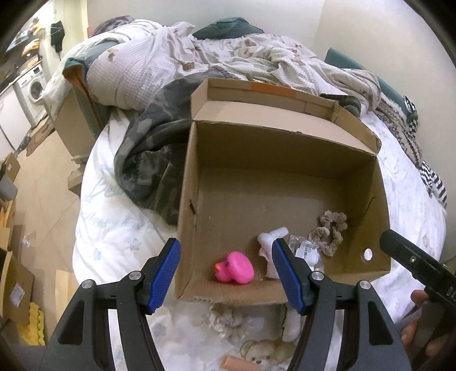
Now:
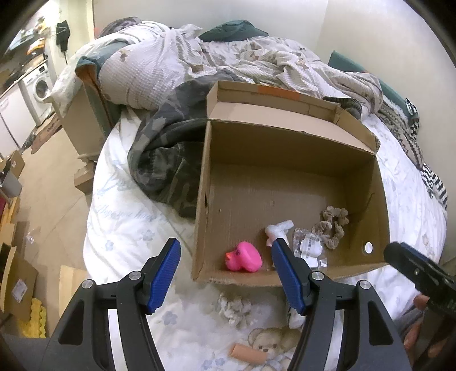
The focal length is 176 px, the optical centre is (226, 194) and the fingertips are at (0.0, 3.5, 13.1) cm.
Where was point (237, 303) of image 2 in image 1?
[227, 317]
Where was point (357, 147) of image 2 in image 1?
[357, 148]
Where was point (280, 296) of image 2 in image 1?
[273, 308]
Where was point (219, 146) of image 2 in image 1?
[207, 148]
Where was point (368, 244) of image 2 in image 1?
[367, 250]
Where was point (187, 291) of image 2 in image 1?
[176, 303]
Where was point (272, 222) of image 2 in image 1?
[265, 229]
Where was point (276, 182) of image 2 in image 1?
[270, 186]
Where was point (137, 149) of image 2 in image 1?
[122, 153]
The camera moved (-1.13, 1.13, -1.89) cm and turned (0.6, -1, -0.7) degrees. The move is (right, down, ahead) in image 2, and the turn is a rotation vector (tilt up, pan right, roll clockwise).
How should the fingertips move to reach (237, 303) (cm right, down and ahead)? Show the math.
In image 1: (227, 317)
Lens distortion: too large to triangulate
Estimated depth ≈ 18.7 cm
Right of the camera ≈ 1.4 cm
Down from the camera ≈ 13.5 cm
Offset = (right, down, depth) - fingertips = (1.4, 13.5, 18.7) - (0.0, 3.5, 13.1) = (1.4, 10.0, 5.6) cm
Between the fingers? no
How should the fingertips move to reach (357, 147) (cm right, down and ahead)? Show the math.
In image 1: (357, 148)
Lens distortion: too large to triangulate
Estimated depth ≈ 21.5 cm
Right of the camera ≈ 20.9 cm
Down from the camera ≈ -7.5 cm
Offset = (right, down, depth) - fingertips = (20.9, -7.5, 21.5) - (0.0, 3.5, 13.1) = (20.9, -11.0, 8.4) cm
Between the fingers? no
